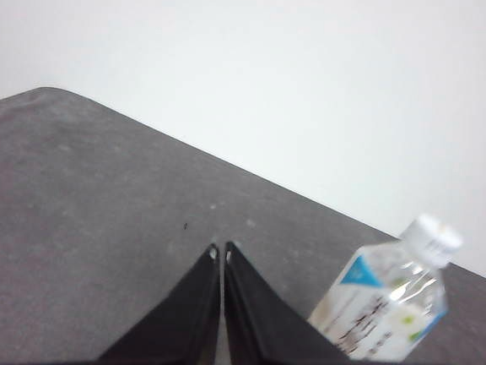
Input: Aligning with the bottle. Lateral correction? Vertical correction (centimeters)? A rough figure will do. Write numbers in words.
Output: ten centimetres right, nine centimetres down
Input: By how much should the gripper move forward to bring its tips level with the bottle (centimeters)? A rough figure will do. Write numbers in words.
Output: nine centimetres
